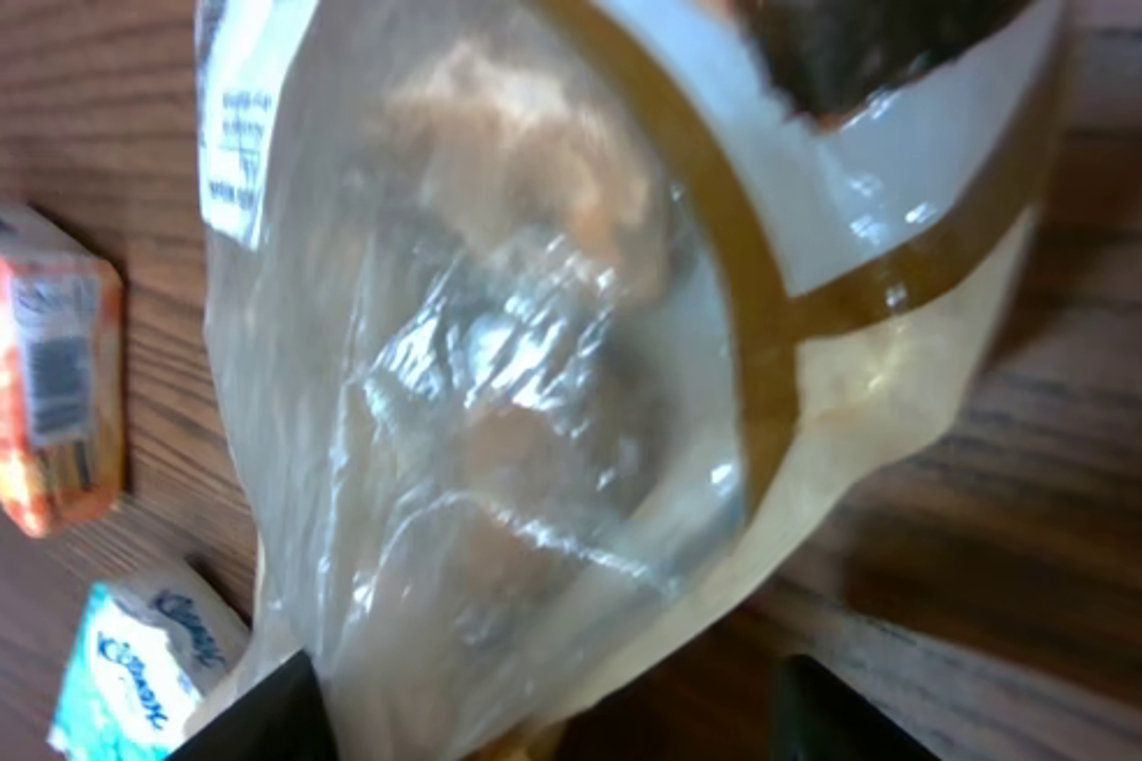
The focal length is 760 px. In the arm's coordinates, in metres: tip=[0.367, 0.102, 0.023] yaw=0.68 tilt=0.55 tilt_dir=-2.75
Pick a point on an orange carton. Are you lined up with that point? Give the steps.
Orange carton: pixel (17, 298)
Going straight down, the gripper lands at: (676, 584)
Offset right in the image ~ -0.154 m
Offset up in the image ~ 0.038 m
Image right, in the arm's axes = (cos(yaw), sin(yaw)) = (cos(0.68), sin(0.68)) = (0.778, 0.629)
Image up, in the arm's axes = (-sin(yaw), cos(yaw)) = (-0.629, 0.778)
Move = offset right * image right + offset up * image up = -0.154 * (0.778, 0.629) + 0.038 * (-0.629, 0.778) = (-0.144, -0.067) m
Target = tip + move = (0.367, 0.102) + (-0.144, -0.067) = (0.223, 0.035) m
Distance to move = sqrt((-0.144)**2 + (-0.067)**2) = 0.159 m
Lined up (within 0.02 m)? 0.159 >= 0.02, so no
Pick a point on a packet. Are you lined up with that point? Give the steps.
Packet: pixel (161, 636)
Going straight down, the gripper lands at: (676, 584)
Offset right in the image ~ -0.120 m
Offset up in the image ~ -0.039 m
Image right, in the arm's axes = (cos(yaw), sin(yaw)) = (cos(0.68), sin(0.68)) = (0.778, 0.629)
Image up, in the arm's axes = (-sin(yaw), cos(yaw)) = (-0.629, 0.778)
Move = offset right * image right + offset up * image up = -0.120 * (0.778, 0.629) + (-0.039) * (-0.629, 0.778) = (-0.069, -0.106) m
Target = tip + move = (0.367, 0.102) + (-0.069, -0.106) = (0.298, -0.004) m
Distance to move = sqrt((-0.069)**2 + (-0.106)**2) = 0.126 m
Lined up (within 0.02 m)? 0.126 >= 0.02, so no
